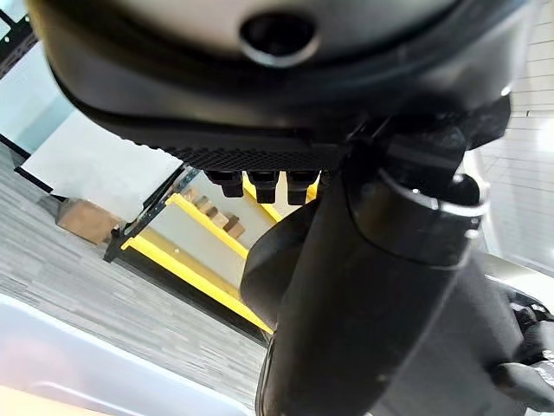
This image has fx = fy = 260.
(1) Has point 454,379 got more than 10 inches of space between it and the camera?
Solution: No.
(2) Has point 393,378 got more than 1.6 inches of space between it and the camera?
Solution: Yes.
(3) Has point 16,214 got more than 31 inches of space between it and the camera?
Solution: Yes.
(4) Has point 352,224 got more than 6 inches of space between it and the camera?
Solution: No.
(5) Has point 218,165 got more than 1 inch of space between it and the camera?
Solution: Yes.
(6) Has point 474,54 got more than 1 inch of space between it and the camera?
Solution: Yes.
